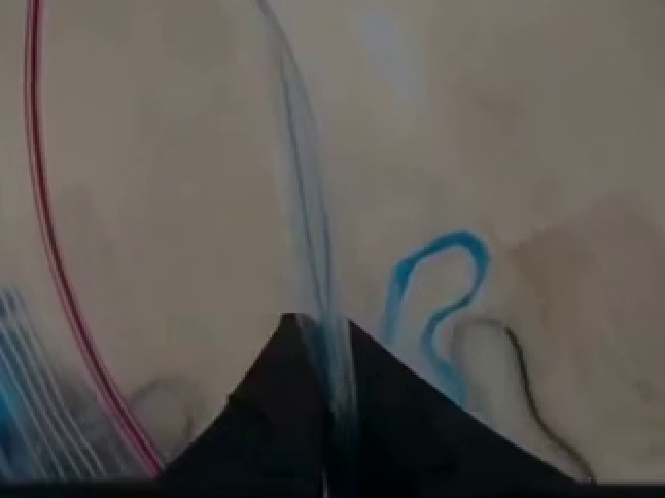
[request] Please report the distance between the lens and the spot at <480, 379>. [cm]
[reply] It's roughly 22.5 cm from the lens.
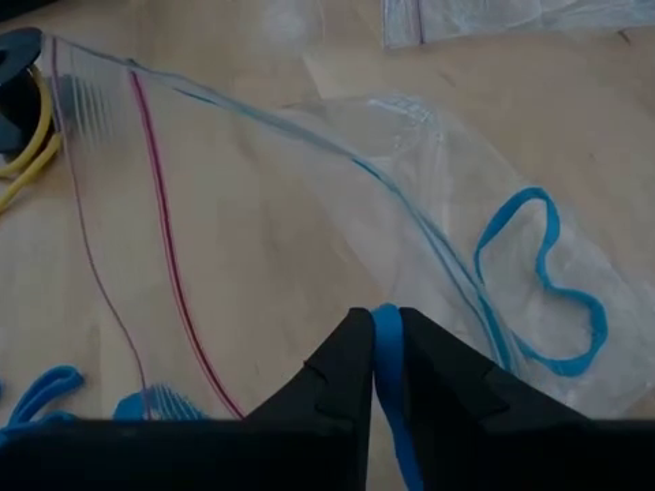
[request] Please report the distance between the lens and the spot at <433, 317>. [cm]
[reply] It's roughly 16.3 cm from the lens.
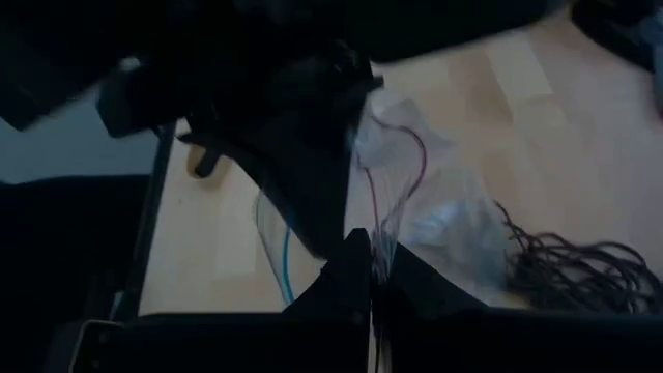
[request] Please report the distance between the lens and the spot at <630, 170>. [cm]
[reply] It's roughly 27.2 cm from the lens.
